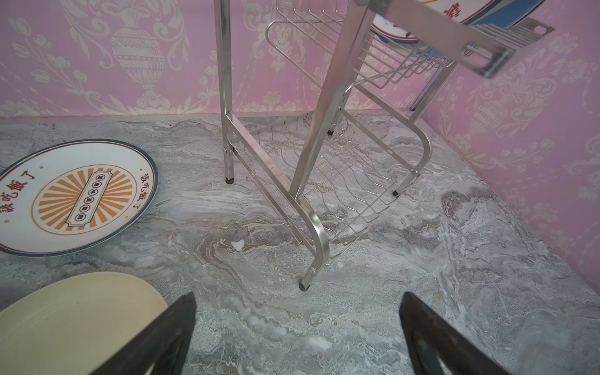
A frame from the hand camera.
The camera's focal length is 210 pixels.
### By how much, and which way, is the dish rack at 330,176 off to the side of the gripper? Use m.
0.076 meters to the right

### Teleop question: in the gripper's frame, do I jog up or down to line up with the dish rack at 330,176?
down

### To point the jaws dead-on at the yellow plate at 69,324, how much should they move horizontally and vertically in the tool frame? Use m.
0.266 meters to the left; 0.159 meters down

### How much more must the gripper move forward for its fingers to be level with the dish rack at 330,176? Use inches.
15.2 inches

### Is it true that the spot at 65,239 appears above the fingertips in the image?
yes

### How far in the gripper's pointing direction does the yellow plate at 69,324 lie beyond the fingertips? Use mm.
87 millimeters

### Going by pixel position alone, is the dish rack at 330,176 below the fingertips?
no

